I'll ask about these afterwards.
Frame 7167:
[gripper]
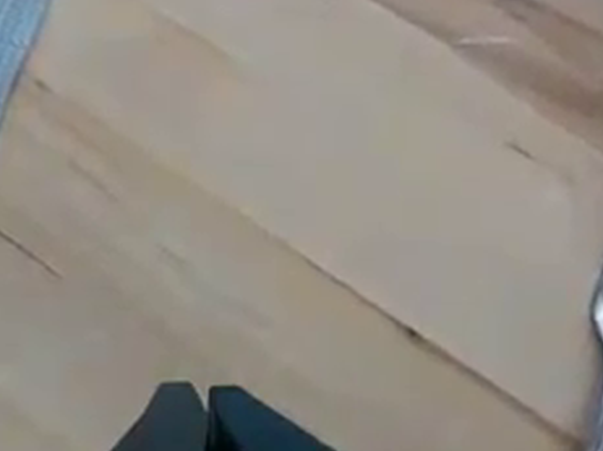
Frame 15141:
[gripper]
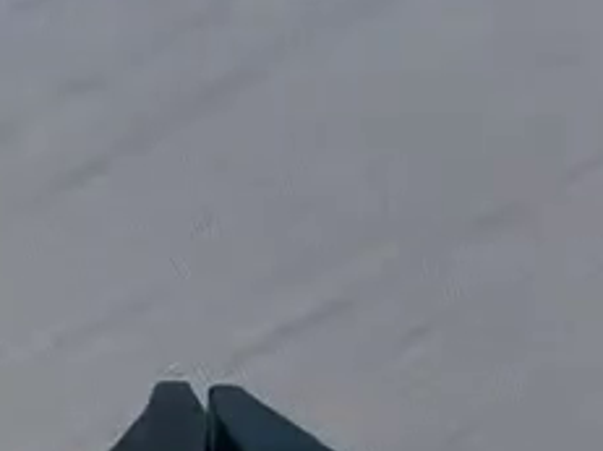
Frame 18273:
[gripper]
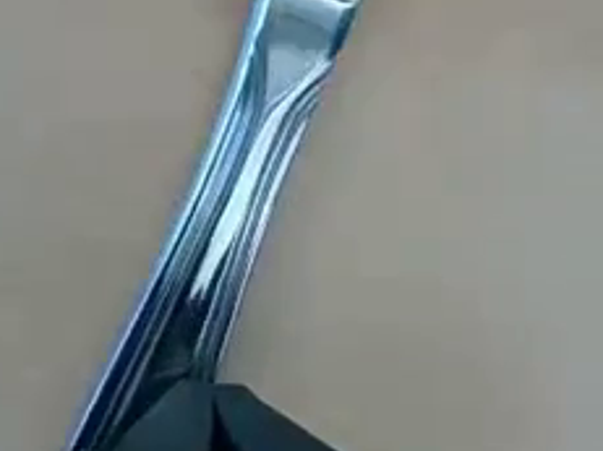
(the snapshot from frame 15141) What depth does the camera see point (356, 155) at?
175 mm

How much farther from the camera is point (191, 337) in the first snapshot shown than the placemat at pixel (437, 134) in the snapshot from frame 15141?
97 mm

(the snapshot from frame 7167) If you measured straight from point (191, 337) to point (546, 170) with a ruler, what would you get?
130 mm

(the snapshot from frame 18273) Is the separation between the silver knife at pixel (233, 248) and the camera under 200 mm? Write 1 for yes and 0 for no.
1

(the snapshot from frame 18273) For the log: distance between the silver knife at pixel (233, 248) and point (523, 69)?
42 mm

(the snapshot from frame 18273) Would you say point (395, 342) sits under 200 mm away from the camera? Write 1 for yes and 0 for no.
1

